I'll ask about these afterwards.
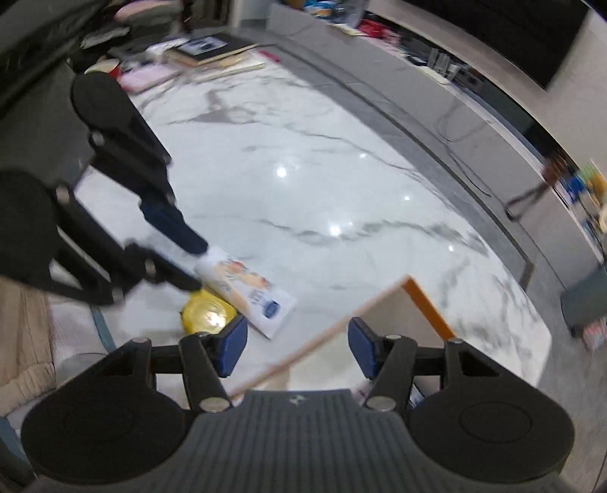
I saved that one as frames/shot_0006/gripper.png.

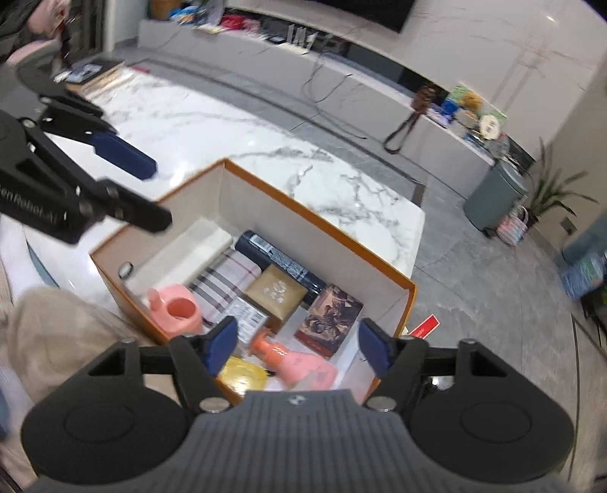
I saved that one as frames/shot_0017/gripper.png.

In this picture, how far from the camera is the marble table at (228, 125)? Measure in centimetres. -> 61.0
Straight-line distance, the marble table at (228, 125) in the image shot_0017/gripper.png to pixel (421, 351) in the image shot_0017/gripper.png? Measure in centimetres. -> 65.8
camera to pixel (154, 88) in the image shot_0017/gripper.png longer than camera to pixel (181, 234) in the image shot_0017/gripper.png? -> yes
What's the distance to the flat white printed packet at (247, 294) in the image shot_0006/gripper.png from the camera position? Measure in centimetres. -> 29.3
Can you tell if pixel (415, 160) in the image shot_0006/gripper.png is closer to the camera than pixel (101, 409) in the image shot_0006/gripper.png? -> no
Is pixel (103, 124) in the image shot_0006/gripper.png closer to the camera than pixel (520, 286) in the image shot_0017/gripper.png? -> yes
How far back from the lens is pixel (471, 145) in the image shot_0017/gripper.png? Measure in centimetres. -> 142.1
